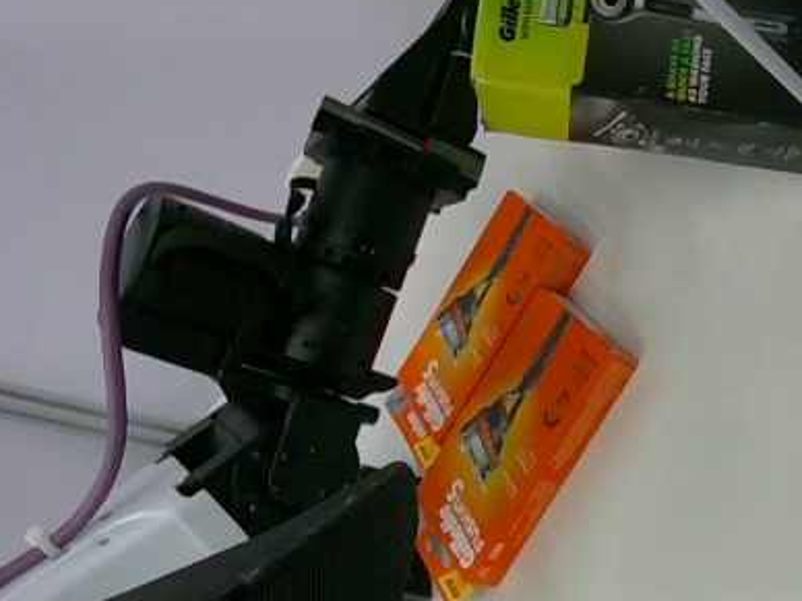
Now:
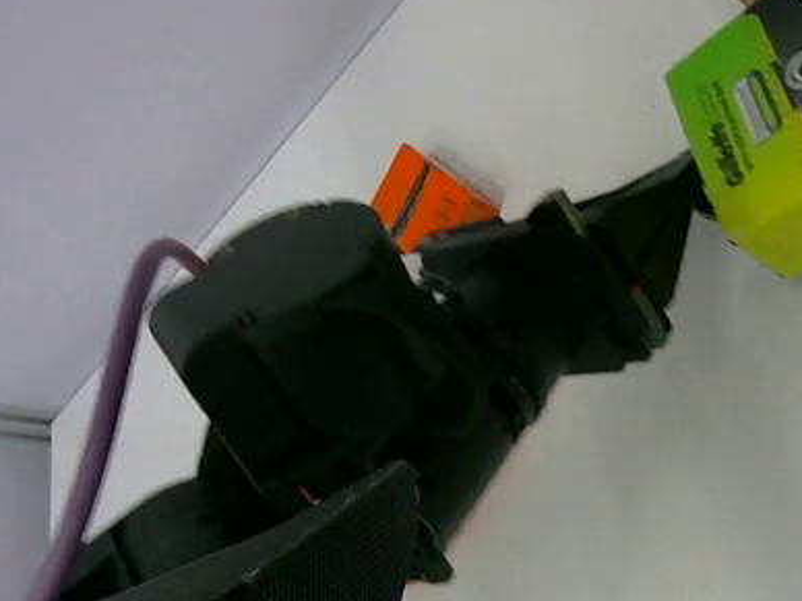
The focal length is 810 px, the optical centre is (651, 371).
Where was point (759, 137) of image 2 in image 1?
moved
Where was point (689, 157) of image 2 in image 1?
moved
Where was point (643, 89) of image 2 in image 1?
hidden
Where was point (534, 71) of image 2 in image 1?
hidden
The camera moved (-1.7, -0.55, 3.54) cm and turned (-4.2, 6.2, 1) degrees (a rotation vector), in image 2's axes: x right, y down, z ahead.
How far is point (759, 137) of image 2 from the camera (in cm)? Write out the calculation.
Match in image 1: it moved, so can't triangulate
Depth by eye ≈ 32.1 cm
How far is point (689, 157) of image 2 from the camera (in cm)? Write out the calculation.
Match in image 1: it moved, so can't triangulate
Depth by eye ≈ 34.7 cm
